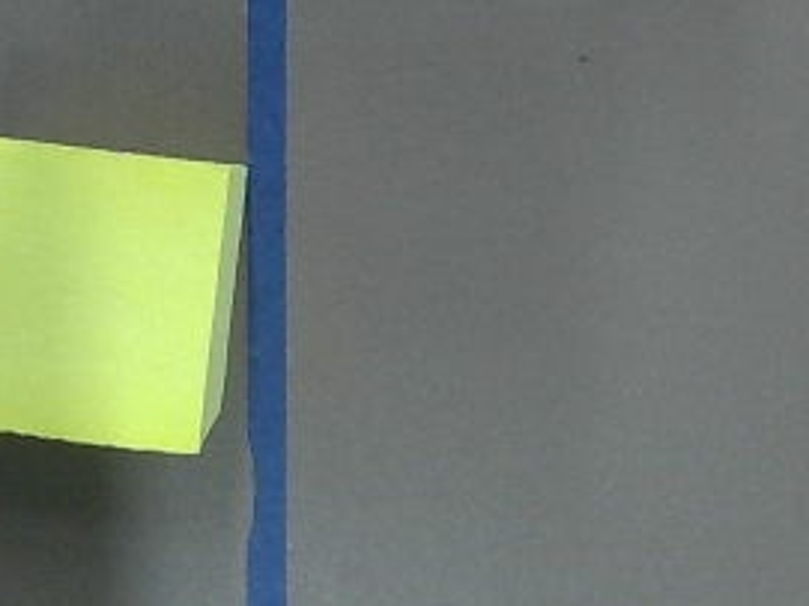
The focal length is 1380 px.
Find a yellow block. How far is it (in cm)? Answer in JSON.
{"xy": [88, 264], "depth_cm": 29.2}
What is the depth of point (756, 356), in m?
0.355
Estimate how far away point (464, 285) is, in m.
0.354
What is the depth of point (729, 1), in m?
0.355
